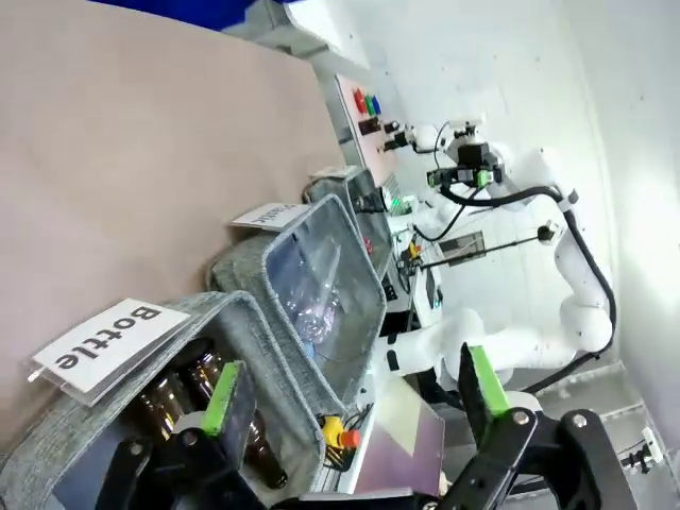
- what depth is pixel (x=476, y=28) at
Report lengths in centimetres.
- about 253.0 centimetres
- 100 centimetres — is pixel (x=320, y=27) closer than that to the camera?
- no
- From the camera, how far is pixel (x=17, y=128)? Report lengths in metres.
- about 0.214 metres
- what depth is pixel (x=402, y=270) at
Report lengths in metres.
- about 2.188 metres
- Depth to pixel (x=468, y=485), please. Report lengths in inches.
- about 3.0 inches
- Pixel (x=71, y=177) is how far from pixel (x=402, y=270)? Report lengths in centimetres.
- about 201.2 centimetres
